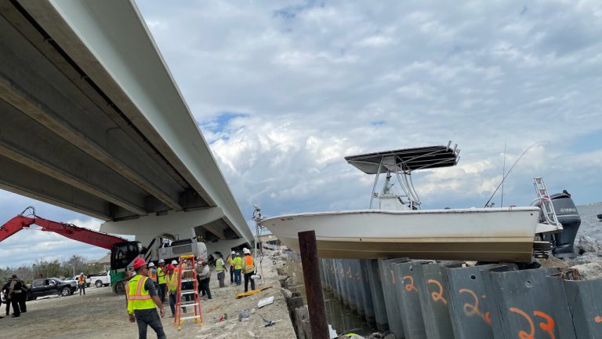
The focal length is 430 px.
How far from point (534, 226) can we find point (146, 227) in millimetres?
22032

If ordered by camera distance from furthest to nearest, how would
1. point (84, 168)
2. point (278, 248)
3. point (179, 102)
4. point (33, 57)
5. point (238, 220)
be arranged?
point (278, 248)
point (238, 220)
point (84, 168)
point (179, 102)
point (33, 57)

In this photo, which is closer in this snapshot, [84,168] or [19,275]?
[84,168]

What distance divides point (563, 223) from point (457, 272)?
9097 mm

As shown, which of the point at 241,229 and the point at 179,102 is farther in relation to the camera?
the point at 241,229

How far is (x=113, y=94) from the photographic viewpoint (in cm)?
983

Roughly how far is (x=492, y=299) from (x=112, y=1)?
340 inches

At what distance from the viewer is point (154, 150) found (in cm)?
1545

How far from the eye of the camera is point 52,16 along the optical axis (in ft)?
22.0

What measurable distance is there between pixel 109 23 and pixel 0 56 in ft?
7.01

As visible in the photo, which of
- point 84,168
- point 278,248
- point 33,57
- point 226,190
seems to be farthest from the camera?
point 278,248

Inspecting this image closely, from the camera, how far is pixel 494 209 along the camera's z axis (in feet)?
29.7

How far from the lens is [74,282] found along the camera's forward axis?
35625 millimetres

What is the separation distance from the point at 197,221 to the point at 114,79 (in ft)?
56.4

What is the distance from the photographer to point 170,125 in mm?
14211

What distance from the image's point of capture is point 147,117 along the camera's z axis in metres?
11.5

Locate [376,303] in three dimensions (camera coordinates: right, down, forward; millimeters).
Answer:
(2120, 3745, 12047)

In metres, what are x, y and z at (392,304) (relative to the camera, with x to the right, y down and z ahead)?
(2.26, 3.34, 10.62)

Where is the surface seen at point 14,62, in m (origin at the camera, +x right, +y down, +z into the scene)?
(-5.88, -2.20, 8.82)

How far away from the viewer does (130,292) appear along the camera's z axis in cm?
753

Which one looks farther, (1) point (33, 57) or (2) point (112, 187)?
(2) point (112, 187)

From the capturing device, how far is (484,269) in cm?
693

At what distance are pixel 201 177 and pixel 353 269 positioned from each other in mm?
9151
